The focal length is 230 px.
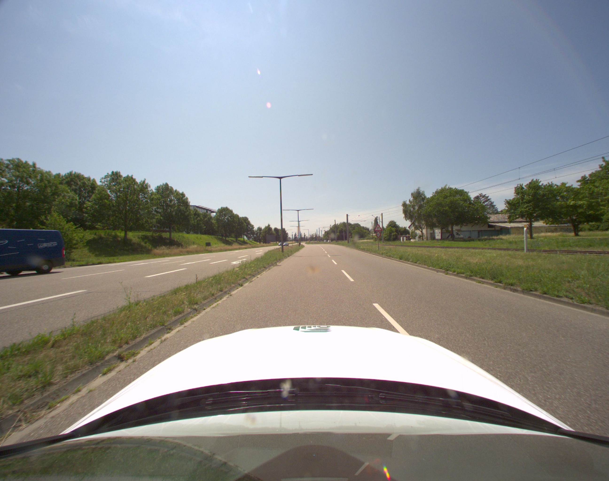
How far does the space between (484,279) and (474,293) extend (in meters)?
1.71

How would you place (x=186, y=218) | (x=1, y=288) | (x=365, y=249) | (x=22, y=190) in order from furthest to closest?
1. (x=186, y=218)
2. (x=22, y=190)
3. (x=365, y=249)
4. (x=1, y=288)

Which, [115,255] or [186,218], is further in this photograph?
[186,218]

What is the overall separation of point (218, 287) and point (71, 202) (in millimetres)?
35715

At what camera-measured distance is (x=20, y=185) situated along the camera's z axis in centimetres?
2450

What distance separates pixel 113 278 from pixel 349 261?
12.5 metres

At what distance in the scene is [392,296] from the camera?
5.89 metres

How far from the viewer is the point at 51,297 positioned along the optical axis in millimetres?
6588

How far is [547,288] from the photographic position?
547 centimetres

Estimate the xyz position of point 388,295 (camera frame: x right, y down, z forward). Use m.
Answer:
(2.09, 1.46, 5.95)

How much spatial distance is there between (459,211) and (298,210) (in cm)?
3352

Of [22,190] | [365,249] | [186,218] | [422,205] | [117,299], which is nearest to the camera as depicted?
[117,299]

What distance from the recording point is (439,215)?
47488mm

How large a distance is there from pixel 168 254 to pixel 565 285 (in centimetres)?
3412

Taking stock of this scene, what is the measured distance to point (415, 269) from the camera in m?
10.5

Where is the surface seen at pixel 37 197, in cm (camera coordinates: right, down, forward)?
(-3019, -460, 2534)

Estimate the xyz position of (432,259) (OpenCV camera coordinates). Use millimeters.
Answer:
(6662, 1059, 12225)

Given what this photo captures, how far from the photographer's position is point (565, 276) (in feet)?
21.0

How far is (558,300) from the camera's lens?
202 inches

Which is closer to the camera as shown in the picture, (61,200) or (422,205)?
(61,200)

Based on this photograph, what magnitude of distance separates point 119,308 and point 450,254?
1481 centimetres

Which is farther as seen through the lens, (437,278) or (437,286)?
(437,278)

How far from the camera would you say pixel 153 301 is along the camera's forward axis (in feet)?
16.5
